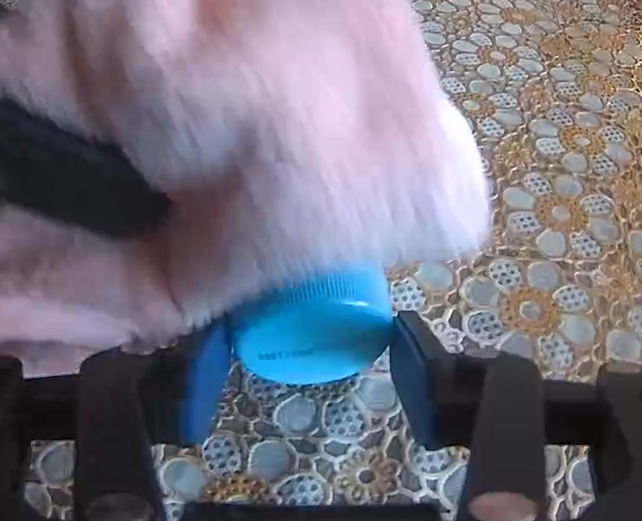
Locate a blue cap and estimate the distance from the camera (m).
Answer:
(313, 335), 0.138 m

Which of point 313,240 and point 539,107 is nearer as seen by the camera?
point 313,240

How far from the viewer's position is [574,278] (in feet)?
0.672

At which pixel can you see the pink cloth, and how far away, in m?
[237,99], 0.082 m

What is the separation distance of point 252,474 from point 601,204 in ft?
0.511

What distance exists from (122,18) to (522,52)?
255 millimetres

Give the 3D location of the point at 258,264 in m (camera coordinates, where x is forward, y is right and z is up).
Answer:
(0.093, -0.009, -0.001)

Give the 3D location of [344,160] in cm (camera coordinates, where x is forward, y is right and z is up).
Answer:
(8.5, 0.3, 1.3)

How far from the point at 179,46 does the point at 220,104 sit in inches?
0.40

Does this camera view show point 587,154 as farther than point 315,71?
Yes

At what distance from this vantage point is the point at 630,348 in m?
0.186

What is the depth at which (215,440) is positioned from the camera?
171mm

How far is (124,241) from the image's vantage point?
0.332 feet

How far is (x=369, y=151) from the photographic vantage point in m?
0.086

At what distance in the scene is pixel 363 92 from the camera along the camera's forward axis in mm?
86

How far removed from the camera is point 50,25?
8.6 cm

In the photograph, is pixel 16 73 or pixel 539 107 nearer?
pixel 16 73

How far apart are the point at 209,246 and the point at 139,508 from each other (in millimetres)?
44

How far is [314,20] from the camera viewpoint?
0.280ft
